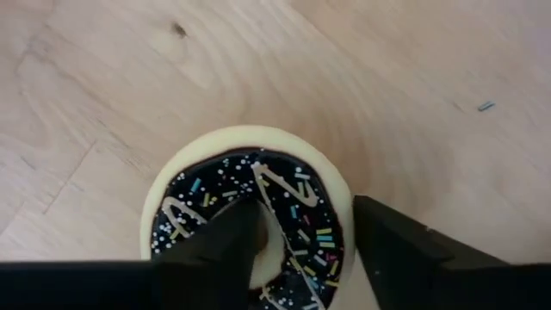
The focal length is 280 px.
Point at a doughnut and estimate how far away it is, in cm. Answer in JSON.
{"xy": [253, 162], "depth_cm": 8.8}
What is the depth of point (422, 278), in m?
0.06
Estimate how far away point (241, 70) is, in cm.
11.5
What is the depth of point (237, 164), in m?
0.09
